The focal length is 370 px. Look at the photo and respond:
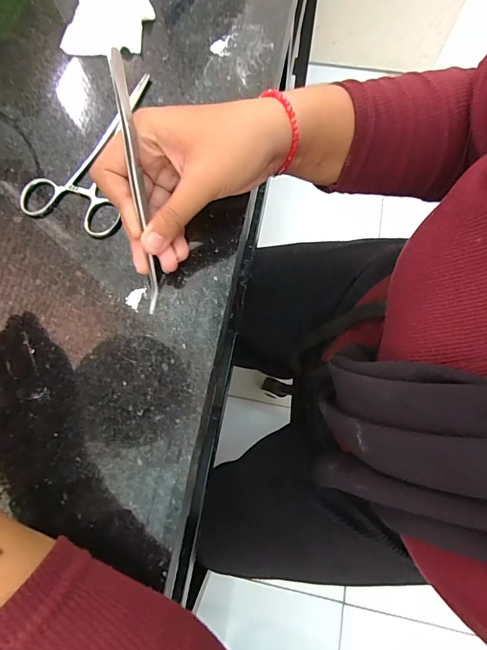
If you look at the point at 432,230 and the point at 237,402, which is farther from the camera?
the point at 237,402

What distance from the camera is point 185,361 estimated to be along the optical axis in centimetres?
23.7

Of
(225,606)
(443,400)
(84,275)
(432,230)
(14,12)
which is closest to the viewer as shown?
(443,400)

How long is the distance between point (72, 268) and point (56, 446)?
0.118m

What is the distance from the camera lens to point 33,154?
0.285 metres

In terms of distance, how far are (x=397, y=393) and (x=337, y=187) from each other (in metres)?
0.174

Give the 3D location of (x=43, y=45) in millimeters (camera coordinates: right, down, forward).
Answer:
(-173, -242, 315)

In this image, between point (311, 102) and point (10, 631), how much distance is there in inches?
11.84

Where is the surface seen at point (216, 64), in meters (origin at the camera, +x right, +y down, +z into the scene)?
(-0.023, -0.219, 0.307)

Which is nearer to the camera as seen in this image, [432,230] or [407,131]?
[432,230]

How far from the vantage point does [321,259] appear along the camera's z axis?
1.636 ft

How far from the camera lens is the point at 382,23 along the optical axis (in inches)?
46.21

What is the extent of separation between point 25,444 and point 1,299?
0.328ft

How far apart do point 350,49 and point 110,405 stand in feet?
4.905

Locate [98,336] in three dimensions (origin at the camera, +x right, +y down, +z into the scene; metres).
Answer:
(-0.096, 0.008, 0.243)

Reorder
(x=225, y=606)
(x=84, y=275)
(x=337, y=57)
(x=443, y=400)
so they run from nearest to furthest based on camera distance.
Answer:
(x=443, y=400) < (x=84, y=275) < (x=225, y=606) < (x=337, y=57)

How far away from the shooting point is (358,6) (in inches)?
43.73

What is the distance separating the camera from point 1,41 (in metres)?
0.321

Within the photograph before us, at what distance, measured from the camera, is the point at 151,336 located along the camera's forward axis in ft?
0.794

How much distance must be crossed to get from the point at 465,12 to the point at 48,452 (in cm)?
163.5

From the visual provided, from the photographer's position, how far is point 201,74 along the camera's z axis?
30.5 centimetres

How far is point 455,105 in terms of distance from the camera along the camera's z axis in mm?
269
